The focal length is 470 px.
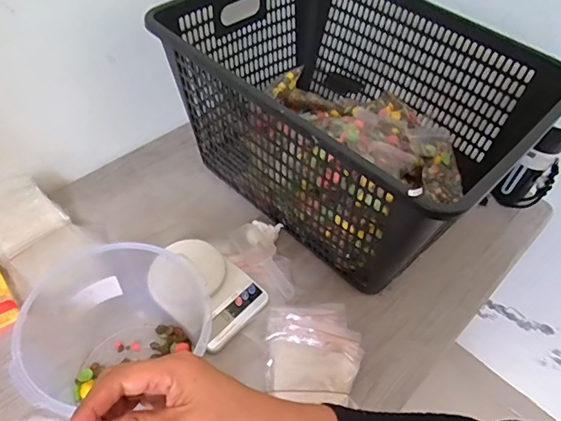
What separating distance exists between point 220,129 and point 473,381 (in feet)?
3.594

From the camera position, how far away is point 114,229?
32.02 inches

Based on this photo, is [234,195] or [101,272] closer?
[101,272]

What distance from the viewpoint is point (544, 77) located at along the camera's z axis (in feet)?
2.429

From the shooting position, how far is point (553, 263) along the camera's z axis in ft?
3.438

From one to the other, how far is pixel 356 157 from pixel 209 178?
45.0 centimetres

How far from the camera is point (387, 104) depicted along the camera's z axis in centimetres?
89.3

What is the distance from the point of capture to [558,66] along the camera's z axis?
2.345 ft

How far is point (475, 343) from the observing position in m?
1.344

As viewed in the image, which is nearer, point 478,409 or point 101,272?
point 101,272

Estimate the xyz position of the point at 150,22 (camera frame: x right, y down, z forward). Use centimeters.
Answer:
(-19.4, -28.0, 69.8)

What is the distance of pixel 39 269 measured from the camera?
0.718 metres

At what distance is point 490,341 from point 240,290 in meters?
0.891

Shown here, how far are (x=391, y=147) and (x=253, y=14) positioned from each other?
0.357m

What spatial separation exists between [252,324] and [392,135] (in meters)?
0.385

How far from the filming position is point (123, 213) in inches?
33.20

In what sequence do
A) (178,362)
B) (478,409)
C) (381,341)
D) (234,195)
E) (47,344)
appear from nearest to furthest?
(178,362) → (47,344) → (381,341) → (234,195) → (478,409)

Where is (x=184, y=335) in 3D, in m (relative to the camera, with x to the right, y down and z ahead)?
(-0.141, 0.185, 0.693)

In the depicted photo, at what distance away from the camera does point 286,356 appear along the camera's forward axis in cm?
66.3

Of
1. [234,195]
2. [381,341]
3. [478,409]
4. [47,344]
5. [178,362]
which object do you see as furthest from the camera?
[478,409]

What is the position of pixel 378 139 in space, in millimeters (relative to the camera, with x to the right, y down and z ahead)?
(161, -116, 775)

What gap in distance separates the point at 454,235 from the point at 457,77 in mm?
284

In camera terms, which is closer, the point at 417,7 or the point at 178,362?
the point at 178,362
